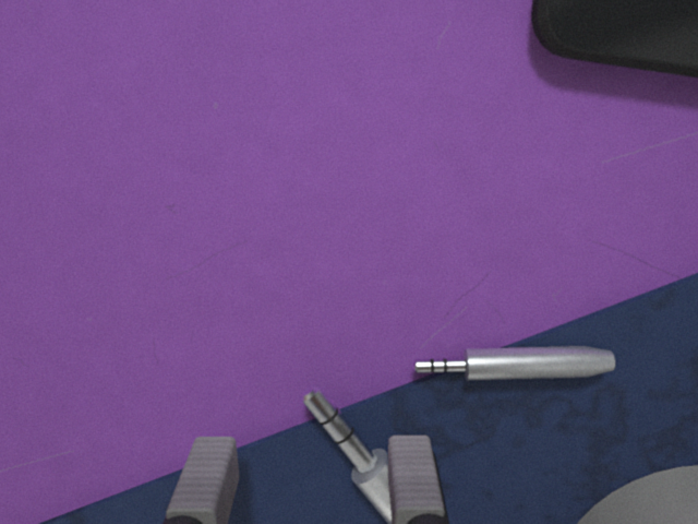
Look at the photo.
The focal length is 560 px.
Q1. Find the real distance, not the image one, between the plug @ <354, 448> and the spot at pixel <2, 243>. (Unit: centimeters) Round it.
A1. Looks like 11 centimeters.

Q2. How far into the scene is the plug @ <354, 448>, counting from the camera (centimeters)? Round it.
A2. 15 centimeters, roughly.

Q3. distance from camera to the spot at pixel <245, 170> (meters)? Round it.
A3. 0.14 meters, roughly.

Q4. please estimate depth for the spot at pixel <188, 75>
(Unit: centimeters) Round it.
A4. It's roughly 13 centimeters from the lens.

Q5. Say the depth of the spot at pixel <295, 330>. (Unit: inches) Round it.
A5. Looks like 6 inches.

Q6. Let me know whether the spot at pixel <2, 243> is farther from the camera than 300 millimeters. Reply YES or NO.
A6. NO

